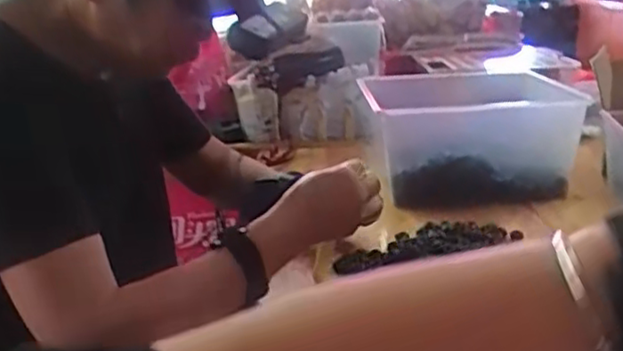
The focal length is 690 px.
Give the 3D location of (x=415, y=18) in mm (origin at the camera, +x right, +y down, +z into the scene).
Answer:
(283, -429, 1883)

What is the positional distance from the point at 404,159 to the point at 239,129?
514mm

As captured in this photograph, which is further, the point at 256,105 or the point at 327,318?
the point at 256,105

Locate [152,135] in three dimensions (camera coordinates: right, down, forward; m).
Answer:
(-0.203, -0.051, 0.888)

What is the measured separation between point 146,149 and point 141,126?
0.079 metres

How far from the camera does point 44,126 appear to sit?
0.910 m

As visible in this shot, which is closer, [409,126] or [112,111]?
[112,111]

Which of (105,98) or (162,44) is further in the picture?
(105,98)

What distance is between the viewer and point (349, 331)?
9.79 inches

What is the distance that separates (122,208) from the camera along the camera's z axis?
1.113 meters

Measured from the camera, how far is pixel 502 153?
0.945 m

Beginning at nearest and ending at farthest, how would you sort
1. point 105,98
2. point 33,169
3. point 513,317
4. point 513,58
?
point 513,317, point 105,98, point 33,169, point 513,58

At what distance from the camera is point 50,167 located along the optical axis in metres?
1.010

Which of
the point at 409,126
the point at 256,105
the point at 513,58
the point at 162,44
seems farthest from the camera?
the point at 513,58

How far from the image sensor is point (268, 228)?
0.714 metres

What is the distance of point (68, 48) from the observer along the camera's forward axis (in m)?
0.721

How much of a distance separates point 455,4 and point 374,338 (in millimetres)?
1692

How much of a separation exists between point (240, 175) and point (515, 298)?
76.8 cm

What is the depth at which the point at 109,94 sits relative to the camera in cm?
77.8

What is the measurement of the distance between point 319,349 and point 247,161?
0.765 m

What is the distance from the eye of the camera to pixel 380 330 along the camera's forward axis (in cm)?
24.7

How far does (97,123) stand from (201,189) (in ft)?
0.597

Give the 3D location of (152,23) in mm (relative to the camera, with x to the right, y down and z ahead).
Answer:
(-155, -148, 676)
